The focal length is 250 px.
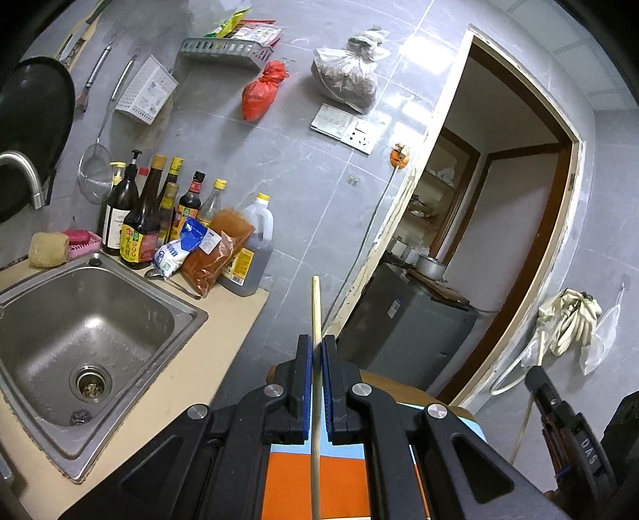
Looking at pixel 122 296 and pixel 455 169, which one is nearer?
pixel 122 296

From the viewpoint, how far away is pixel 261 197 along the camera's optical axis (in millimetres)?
562

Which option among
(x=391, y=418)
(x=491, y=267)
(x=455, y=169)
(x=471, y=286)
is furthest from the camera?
(x=455, y=169)

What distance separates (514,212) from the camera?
3.645 feet

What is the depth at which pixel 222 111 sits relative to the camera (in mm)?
544

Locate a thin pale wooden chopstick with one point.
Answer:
(316,304)

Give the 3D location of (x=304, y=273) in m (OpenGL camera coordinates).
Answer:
(-0.032, 0.016, -0.686)

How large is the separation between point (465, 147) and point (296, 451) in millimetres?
2256

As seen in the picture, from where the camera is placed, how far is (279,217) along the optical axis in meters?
0.639

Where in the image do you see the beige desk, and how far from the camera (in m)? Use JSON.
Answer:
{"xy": [224, 332], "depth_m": 0.451}

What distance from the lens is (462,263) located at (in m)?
1.544

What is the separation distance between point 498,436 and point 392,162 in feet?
3.678

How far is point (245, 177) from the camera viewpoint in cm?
60.6

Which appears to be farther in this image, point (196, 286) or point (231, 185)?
point (231, 185)

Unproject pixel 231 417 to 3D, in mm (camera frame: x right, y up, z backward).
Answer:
(-29, -47, -70)

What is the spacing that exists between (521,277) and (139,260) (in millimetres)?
1337

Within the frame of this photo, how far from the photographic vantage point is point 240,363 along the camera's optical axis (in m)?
0.784

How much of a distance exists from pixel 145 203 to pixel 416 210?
6.291 ft

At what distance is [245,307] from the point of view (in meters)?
0.569
